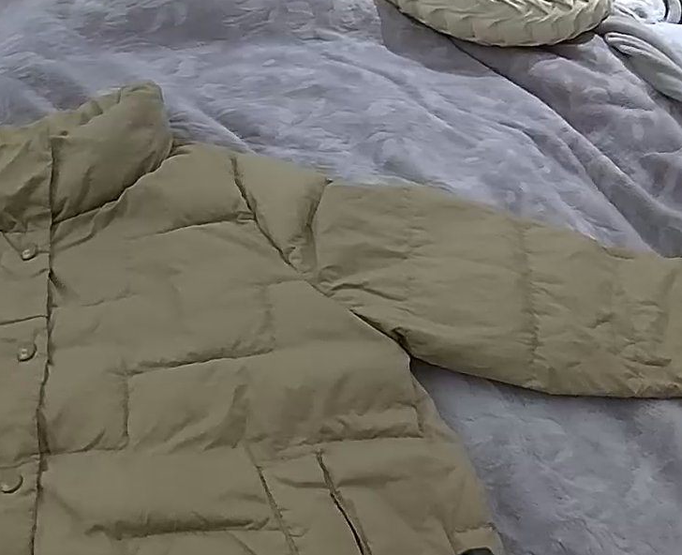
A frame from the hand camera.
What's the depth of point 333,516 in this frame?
Somewhere near 30.6 cm.
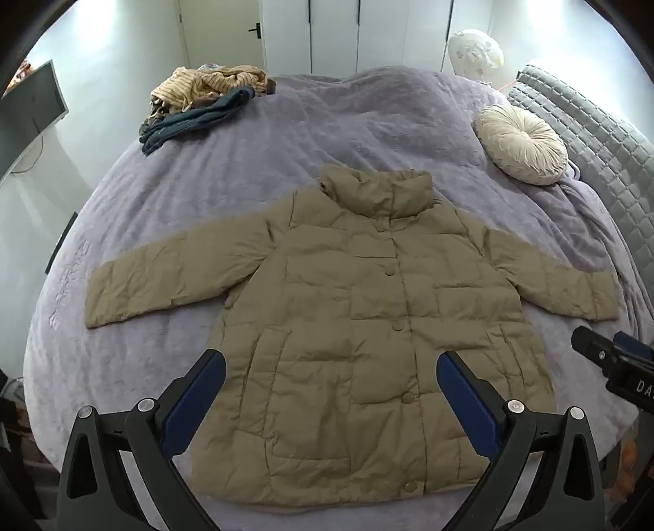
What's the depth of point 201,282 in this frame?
Somewhere near 37.2 cm.
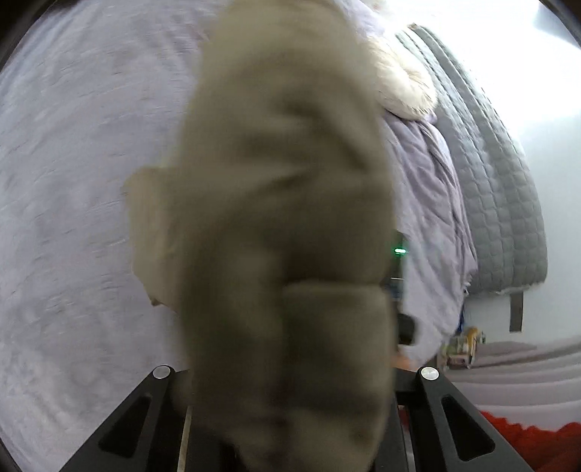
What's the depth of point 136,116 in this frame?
Somewhere near 22.0 cm.
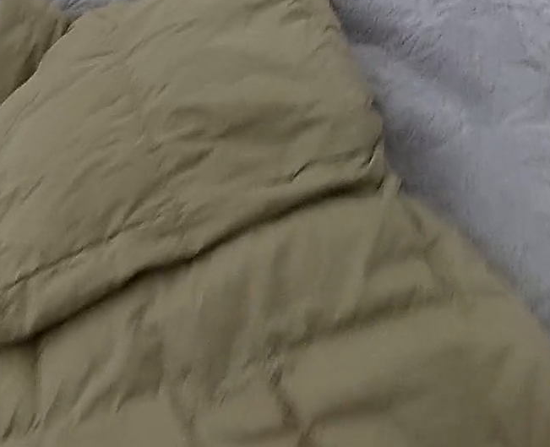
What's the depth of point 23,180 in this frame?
Somewhere near 26.3 cm.
